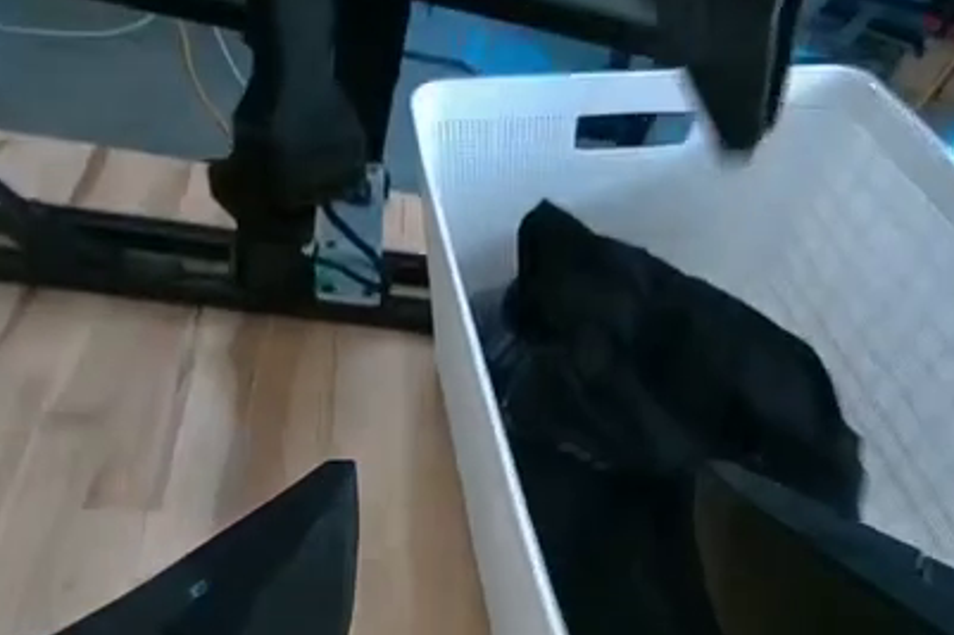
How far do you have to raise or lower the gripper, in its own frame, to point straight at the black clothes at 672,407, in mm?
Down: 101 mm
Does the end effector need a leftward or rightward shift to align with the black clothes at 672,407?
Right
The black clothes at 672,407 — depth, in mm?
~385 mm
